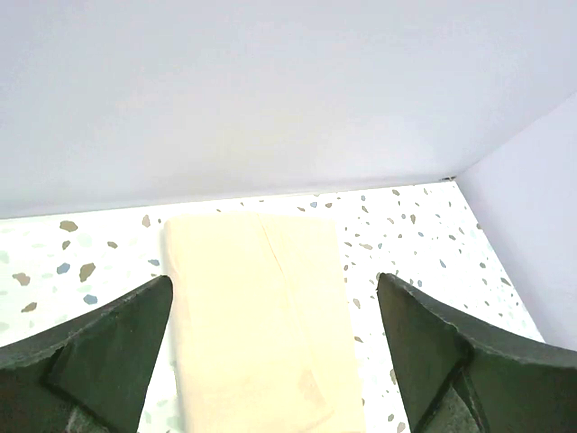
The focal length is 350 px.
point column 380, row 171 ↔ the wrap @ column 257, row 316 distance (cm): 39.7
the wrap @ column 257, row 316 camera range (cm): 46.0
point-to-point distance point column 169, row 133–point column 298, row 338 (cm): 30.5
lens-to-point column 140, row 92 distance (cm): 33.1
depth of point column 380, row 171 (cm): 70.3
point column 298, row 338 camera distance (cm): 47.1
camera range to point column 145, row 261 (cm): 46.9
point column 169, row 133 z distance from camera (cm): 39.8
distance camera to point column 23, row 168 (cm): 36.9
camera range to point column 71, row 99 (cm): 31.3
